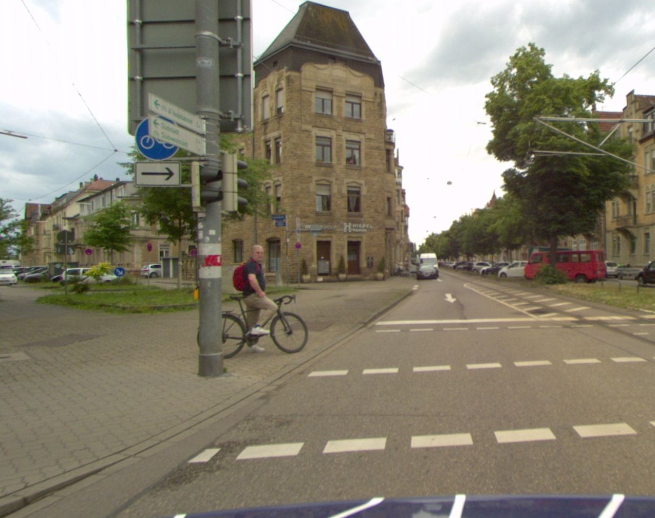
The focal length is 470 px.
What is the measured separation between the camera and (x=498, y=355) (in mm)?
7699

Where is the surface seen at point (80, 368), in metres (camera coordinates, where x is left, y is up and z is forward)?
(3.47, -1.64, 8.35)

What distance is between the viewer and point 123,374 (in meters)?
7.86

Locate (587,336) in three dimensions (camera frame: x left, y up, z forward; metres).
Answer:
(-5.47, -1.66, 8.85)

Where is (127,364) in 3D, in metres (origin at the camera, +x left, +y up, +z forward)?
(2.93, -1.66, 8.54)

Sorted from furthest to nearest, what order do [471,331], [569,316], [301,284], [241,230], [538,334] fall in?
[241,230], [301,284], [569,316], [471,331], [538,334]

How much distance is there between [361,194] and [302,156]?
5012 mm

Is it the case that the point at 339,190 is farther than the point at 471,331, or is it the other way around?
the point at 339,190

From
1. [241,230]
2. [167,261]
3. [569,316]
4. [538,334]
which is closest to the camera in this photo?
[538,334]

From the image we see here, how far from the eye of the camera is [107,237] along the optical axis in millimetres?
38407

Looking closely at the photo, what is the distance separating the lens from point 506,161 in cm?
2354

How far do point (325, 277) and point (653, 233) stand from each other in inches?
1045

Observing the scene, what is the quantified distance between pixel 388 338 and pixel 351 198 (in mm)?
27606

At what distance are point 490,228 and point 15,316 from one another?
103 ft

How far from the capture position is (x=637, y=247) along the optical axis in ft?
117

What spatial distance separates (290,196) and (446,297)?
17895 mm

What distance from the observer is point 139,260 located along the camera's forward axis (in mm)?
63888

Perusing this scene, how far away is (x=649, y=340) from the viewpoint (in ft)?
26.4

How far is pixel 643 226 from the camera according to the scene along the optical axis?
34.1 meters

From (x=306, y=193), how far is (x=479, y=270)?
26.6 metres

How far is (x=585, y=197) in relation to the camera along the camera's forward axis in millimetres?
21478

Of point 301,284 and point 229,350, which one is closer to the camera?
point 229,350

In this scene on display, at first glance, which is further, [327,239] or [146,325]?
[327,239]
